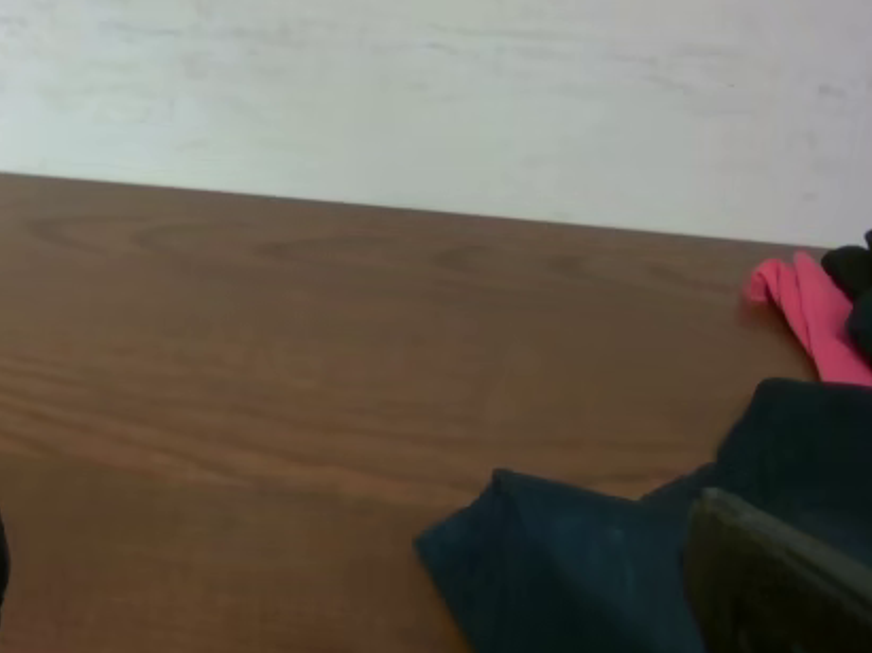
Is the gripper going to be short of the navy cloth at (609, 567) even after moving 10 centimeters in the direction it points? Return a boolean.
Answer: True
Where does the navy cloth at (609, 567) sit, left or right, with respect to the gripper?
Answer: Right
